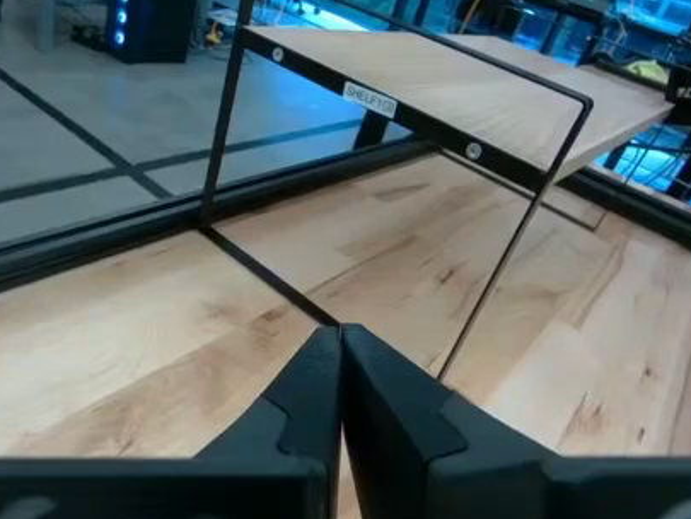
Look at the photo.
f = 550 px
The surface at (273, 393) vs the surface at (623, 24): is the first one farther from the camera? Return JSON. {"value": false}
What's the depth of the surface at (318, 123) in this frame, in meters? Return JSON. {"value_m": 3.20}
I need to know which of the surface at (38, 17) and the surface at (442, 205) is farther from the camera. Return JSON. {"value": "surface at (38, 17)"}
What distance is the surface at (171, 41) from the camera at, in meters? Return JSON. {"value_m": 3.33}
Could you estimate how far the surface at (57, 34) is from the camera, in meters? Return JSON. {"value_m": 3.24}
